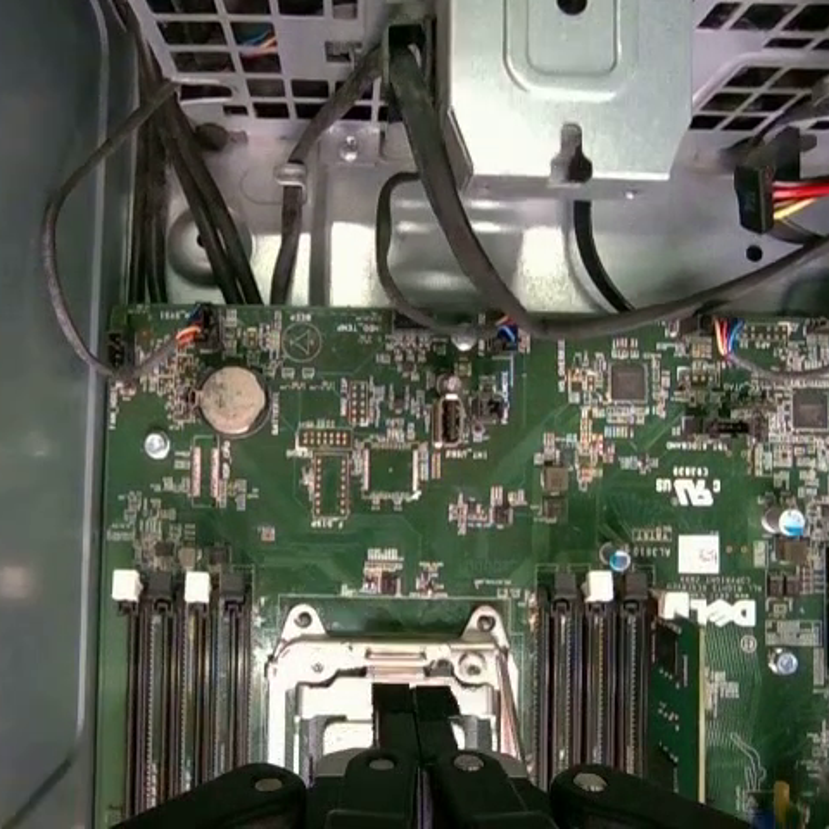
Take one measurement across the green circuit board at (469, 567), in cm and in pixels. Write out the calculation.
Physical size ≈ 22.5 cm
Endpoints: (103, 566), (826, 568)
Size in pixels = √((826 - 103)² + (568 - 566)²) = 723 px
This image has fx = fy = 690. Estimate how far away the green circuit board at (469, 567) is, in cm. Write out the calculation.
Distance = focal length · physical size / size in pixels = 690 · 22.5 / 723 = 21.5 cm
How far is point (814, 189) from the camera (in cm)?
17.3
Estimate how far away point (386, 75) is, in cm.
16.1
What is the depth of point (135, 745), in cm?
20.5
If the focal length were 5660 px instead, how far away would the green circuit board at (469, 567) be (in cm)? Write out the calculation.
Distance = focal length · physical size / size in pixels = 5660 · 22.5 / 723 = 176.1 cm
